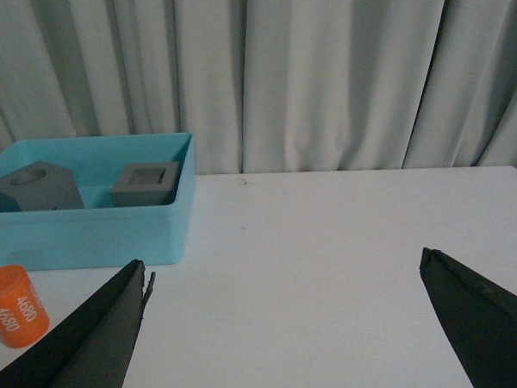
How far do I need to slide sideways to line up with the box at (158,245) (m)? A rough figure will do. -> Left: 0.12 m.
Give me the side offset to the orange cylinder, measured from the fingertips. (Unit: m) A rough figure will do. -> Left: 0.24 m.
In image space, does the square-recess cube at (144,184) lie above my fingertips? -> Yes.
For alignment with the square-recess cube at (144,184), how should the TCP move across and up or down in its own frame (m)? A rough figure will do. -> Left: 0.15 m, then down: 0.18 m.
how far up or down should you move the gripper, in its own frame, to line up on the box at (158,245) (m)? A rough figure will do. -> Down: 0.23 m.
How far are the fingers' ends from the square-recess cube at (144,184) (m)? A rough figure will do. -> 0.43 m.
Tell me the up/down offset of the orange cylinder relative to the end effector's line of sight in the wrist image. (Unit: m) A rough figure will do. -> Down: 0.19 m.
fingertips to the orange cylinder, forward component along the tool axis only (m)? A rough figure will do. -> 0.16 m.
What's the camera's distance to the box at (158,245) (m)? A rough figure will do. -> 0.46 m.
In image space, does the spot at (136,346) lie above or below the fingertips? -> Below.
